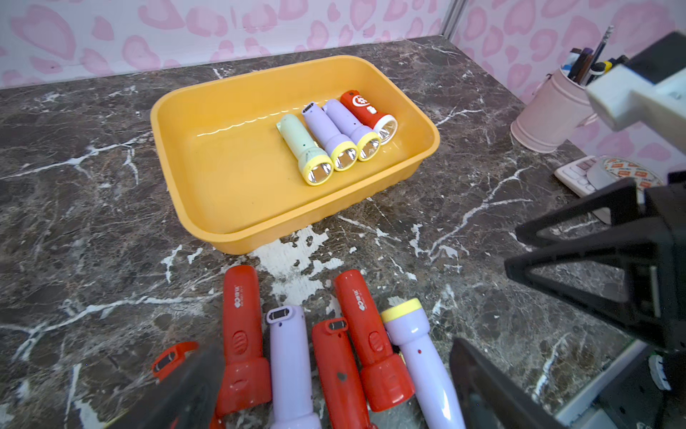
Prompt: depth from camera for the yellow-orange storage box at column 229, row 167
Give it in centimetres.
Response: approximately 36 centimetres

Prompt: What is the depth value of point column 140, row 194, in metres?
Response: approximately 0.33 metres

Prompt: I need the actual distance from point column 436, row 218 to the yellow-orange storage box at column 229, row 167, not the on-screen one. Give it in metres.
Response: approximately 0.32 metres

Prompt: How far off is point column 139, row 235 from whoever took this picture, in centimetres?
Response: approximately 30 centimetres

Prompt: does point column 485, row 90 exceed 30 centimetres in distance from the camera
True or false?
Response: true

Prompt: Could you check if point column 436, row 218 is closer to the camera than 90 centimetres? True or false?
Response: true

